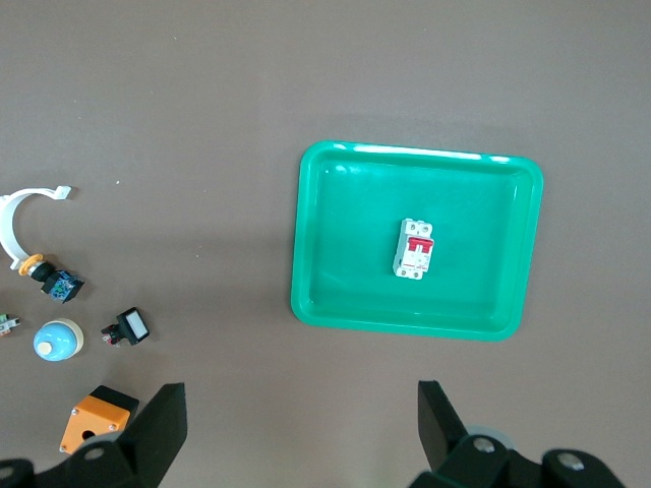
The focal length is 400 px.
What distance is the spot at (x=412, y=233) from the camera at? No need to be exact. Don't use digits. fifty-three centimetres
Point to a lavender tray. not in the image
